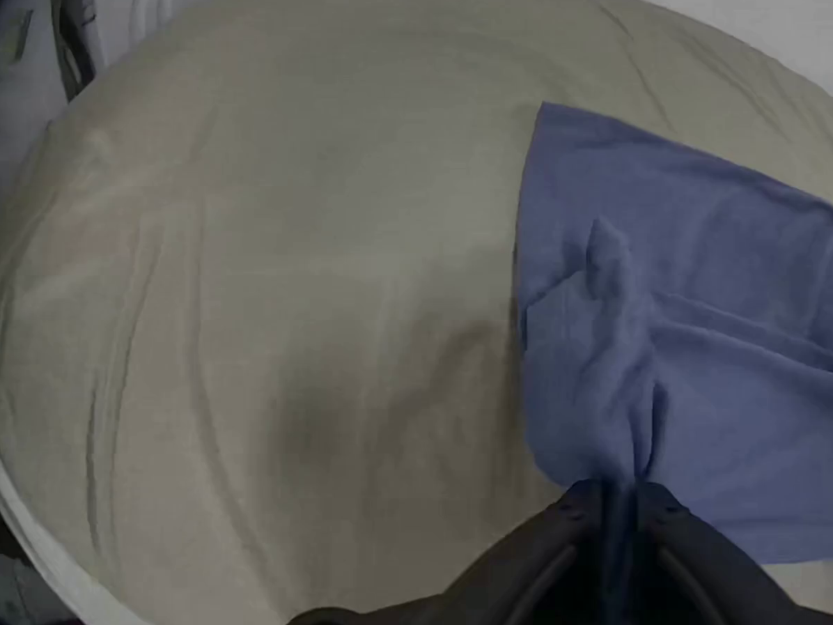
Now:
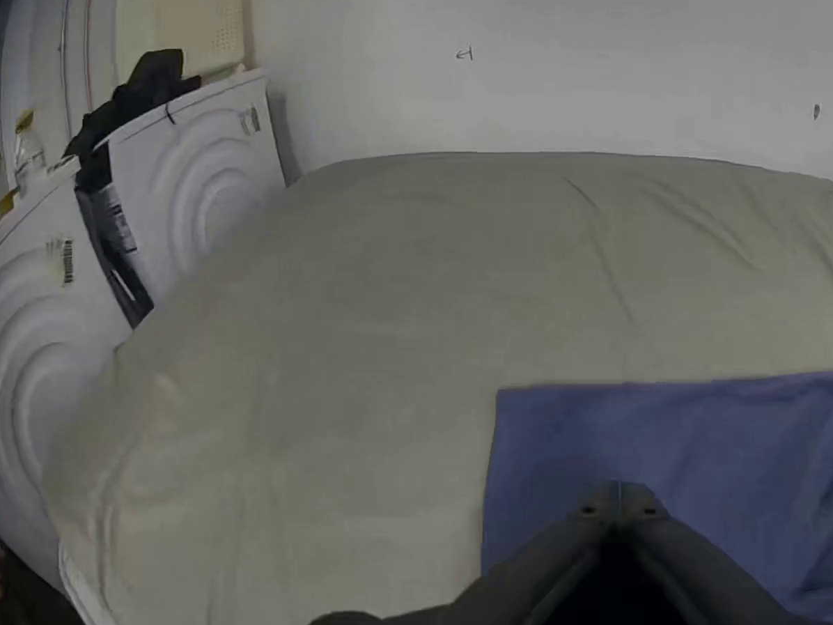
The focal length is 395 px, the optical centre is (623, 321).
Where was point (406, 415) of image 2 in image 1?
[398, 134]
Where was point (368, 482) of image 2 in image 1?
[334, 197]
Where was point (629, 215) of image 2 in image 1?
[657, 42]
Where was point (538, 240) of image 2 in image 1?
[565, 29]
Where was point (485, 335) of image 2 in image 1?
[505, 82]
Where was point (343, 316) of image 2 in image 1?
[332, 46]
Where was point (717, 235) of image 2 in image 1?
[741, 87]
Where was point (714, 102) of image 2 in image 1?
out of view
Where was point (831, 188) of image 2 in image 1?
out of view
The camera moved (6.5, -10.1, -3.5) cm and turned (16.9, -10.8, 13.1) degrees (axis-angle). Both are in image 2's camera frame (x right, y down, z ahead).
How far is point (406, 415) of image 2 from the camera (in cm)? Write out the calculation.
In image 1: (398, 134)
Lens distortion: too large to triangulate
Depth by eye ≈ 29.9 cm
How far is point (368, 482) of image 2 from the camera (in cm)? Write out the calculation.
In image 1: (334, 197)
Lens distortion: too large to triangulate
Depth by eye ≈ 24.7 cm
